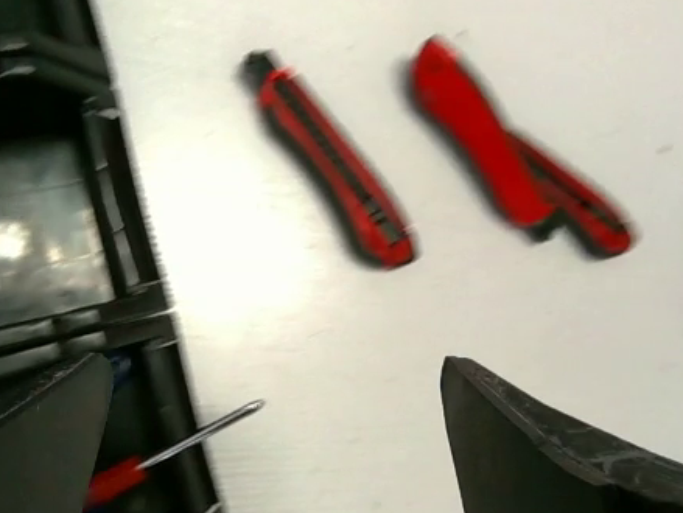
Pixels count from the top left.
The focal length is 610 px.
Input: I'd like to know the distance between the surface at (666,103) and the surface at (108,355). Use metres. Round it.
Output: Around 0.49 m.
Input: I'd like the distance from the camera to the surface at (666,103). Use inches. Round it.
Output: Roughly 21 in.
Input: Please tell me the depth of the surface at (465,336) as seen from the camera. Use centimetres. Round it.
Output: 42 cm, roughly.
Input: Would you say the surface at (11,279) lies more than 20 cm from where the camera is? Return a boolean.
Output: true
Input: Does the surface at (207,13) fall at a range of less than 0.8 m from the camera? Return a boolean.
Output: true
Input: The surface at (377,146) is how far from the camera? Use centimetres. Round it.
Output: Somewhere near 41 cm.
